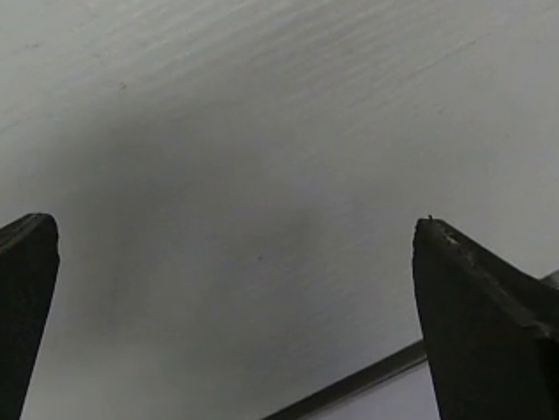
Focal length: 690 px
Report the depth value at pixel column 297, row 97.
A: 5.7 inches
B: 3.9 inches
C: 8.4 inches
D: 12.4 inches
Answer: C: 8.4 inches
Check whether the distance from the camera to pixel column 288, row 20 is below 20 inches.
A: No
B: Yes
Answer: B: Yes
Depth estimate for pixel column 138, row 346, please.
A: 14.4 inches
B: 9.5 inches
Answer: B: 9.5 inches
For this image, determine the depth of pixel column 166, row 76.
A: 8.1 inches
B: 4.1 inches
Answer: A: 8.1 inches
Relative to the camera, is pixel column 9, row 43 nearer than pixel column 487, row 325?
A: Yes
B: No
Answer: B: No
